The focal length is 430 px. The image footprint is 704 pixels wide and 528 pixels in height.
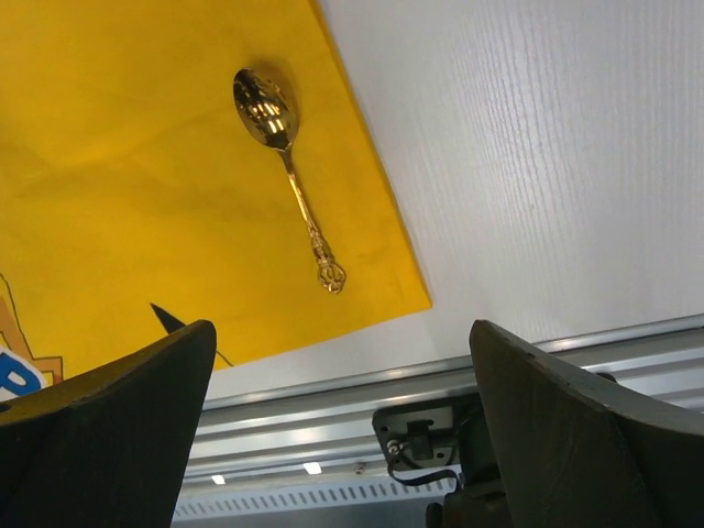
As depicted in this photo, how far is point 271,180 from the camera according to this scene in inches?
11.61

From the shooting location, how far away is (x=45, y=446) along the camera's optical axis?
0.217 feet

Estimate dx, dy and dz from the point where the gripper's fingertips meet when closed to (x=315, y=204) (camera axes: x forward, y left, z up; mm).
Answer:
(150, 22, 64)

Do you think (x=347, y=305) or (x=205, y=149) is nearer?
(x=205, y=149)

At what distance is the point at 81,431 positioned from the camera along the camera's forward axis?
0.246 feet

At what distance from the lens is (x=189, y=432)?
0.413ft

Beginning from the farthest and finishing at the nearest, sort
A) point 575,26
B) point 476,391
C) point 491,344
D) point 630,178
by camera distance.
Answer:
point 476,391, point 630,178, point 575,26, point 491,344

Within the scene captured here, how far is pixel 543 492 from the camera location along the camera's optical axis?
0.10 m

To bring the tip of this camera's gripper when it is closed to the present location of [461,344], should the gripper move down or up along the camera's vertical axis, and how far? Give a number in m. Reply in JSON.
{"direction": "down", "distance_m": 0.041}

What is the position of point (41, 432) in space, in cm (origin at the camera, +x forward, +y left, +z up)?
(6.5, 4.7, -2.5)

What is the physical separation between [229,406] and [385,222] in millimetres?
238

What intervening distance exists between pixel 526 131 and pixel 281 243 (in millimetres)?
180

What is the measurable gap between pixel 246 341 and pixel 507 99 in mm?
265

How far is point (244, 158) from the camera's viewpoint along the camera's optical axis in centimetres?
29.0

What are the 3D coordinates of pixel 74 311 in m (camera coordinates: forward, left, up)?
(0.368, 0.239, -0.038)

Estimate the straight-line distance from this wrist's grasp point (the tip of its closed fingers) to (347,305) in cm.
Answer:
18.5

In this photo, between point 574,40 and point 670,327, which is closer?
point 574,40

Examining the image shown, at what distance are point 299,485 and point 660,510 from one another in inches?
16.66

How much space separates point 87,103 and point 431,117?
0.23 m

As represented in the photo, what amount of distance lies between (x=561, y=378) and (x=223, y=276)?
0.28m

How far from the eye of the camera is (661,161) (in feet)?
0.86

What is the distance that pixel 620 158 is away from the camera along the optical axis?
265mm

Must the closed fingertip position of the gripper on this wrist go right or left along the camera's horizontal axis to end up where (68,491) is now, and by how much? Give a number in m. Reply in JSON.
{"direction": "left", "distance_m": 0.044}

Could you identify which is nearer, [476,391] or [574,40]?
[574,40]

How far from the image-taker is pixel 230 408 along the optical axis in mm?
407

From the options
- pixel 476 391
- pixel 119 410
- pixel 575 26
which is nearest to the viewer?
pixel 119 410

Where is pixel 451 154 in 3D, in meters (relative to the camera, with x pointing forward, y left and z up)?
(0.276, -0.064, 0.073)
